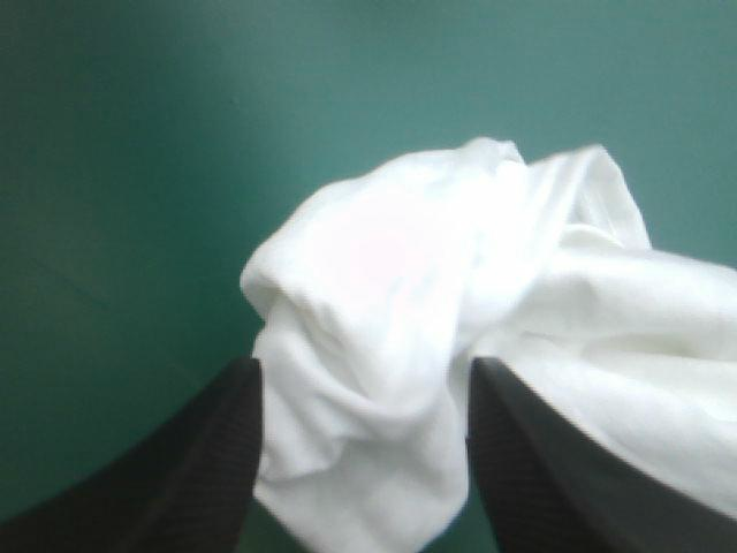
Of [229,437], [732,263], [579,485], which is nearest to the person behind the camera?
[579,485]

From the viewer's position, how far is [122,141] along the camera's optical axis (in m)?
0.258

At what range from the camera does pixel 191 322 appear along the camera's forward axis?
23.4 centimetres

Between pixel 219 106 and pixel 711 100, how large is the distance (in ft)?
0.682

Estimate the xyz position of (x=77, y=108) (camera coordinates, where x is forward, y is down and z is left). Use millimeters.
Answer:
(264, -64, 131)

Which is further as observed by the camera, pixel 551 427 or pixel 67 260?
pixel 67 260

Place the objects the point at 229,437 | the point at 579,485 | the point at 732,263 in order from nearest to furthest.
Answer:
the point at 579,485, the point at 229,437, the point at 732,263

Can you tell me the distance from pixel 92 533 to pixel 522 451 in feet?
0.192

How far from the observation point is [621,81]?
0.791 ft

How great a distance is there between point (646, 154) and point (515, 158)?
52 millimetres

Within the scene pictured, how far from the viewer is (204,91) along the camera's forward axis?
0.260m

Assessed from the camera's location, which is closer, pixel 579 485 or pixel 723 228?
pixel 579 485

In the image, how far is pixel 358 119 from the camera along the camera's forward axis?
249 millimetres

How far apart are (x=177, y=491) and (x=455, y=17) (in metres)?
0.237

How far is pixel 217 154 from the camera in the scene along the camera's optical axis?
0.825 feet

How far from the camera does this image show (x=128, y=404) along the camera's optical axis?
0.227 meters

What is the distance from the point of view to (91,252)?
0.805 ft

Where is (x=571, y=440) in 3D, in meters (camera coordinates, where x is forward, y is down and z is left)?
(0.084, 0.028, -0.030)

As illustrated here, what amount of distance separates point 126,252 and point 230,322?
0.184 feet

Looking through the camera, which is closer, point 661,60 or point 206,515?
point 206,515

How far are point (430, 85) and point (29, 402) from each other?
0.694ft

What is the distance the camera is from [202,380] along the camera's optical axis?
22.7 centimetres

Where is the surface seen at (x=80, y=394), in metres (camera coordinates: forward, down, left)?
(0.230, 0.059, 0.114)
